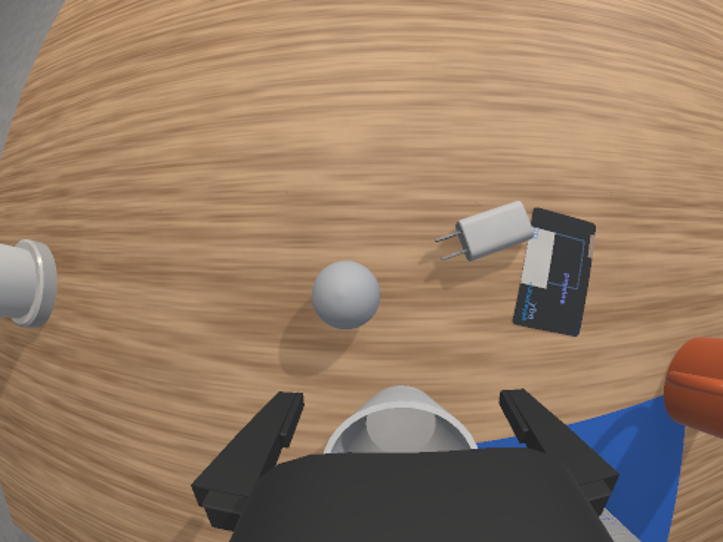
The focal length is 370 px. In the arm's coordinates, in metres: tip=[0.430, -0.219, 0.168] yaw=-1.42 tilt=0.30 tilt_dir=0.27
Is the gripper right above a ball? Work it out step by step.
Ball: at (345, 294)
Where the gripper would land: (401, 356)
Error right in the image ≈ -0.031 m
Error up in the image ≈ 0.041 m
Image right, in the arm's axes = (cos(yaw), sin(yaw)) = (cos(-1.42), sin(-1.42)) = (0.150, -0.989)
Image up, in the arm's axes = (-sin(yaw), cos(yaw)) = (0.989, 0.150)
Move = error right × image right + error up × image up = -0.031 × (0.150, -0.989) + 0.041 × (0.989, 0.150) = (0.036, 0.037) m
New position = tip + move = (0.430, -0.219) + (0.036, 0.037) = (0.466, -0.182) m
Distance to move = √(0.036² + 0.037²) = 0.052 m
Lined up (within 0.02 m)? 0.052 ≥ 0.02, so no
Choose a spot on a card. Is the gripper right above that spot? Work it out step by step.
Card: at (555, 273)
Where the gripper would land: (401, 356)
Error right in the image ≈ 0.111 m
Error up in the image ≈ 0.053 m
Image right, in the arm's axes = (cos(yaw), sin(yaw)) = (cos(-1.42), sin(-1.42)) = (0.150, -0.989)
Image up, in the arm's axes = (-sin(yaw), cos(yaw)) = (0.989, 0.150)
Move = error right × image right + error up × image up = 0.111 × (0.150, -0.989) + 0.053 × (0.989, 0.150) = (0.069, -0.102) m
New position = tip + move = (0.430, -0.219) + (0.069, -0.102) = (0.499, -0.321) m
Distance to move = √(0.069² + (-0.102)²) = 0.123 m
Lined up (within 0.02 m)? 0.123 ≥ 0.02, so no
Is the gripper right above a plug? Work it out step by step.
Plug: at (491, 231)
Where the gripper would land: (401, 356)
Error right in the image ≈ 0.060 m
Error up in the image ≈ 0.081 m
Image right, in the arm's axes = (cos(yaw), sin(yaw)) = (cos(-1.42), sin(-1.42)) = (0.150, -0.989)
Image up, in the arm's axes = (-sin(yaw), cos(yaw)) = (0.989, 0.150)
Move = error right × image right + error up × image up = 0.060 × (0.150, -0.989) + 0.081 × (0.989, 0.150) = (0.089, -0.047) m
New position = tip + move = (0.430, -0.219) + (0.089, -0.047) = (0.519, -0.266) m
Distance to move = √(0.089² + (-0.047)²) = 0.101 m
Lined up (within 0.02 m)? 0.101 ≥ 0.02, so no
